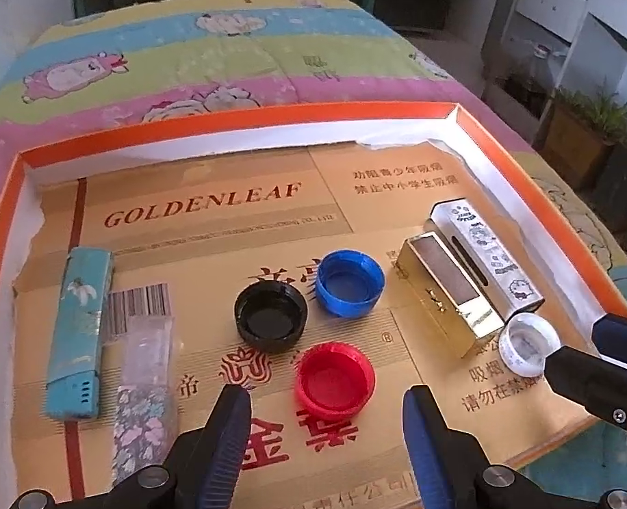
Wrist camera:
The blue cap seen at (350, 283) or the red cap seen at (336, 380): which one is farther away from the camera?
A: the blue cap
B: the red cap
A

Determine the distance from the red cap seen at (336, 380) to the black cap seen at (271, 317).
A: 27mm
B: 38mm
B

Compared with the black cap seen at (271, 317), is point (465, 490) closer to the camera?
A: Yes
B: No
A

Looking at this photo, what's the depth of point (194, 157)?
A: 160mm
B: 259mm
B

